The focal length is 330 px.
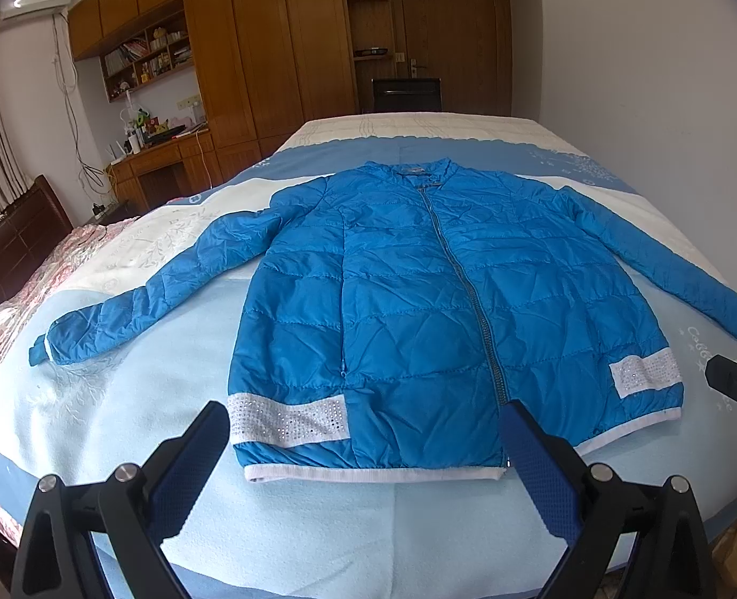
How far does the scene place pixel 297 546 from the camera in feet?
0.547

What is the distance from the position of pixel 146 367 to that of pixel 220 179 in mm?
2326

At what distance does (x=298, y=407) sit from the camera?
0.756ft

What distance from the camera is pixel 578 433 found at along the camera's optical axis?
193mm

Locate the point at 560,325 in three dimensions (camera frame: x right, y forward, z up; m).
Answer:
(0.178, 0.266, -0.022)

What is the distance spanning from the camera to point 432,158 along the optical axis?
0.685m

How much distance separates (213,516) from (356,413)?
13.7 cm

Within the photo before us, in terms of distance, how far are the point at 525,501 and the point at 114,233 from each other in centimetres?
196.5

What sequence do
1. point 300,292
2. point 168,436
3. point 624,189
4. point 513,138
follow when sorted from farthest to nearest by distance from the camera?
point 513,138 → point 624,189 → point 300,292 → point 168,436

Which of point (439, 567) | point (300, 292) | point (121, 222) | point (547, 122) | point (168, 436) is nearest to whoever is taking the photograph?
point (439, 567)

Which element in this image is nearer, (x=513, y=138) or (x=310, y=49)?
(x=513, y=138)

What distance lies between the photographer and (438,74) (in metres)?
2.191

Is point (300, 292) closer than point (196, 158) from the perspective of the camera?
Yes

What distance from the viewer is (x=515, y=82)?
6.955 feet

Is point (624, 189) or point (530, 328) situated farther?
point (624, 189)

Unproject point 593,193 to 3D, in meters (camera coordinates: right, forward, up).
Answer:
(0.472, 0.542, 0.227)

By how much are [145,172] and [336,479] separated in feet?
9.342

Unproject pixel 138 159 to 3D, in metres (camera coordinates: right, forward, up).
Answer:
(-1.839, 1.980, 1.156)

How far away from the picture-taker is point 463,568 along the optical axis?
5.79 inches

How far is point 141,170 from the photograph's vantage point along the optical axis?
2045 mm

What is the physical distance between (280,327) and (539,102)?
252.1 cm

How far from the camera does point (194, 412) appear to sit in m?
0.250

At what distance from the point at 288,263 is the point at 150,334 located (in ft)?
0.637
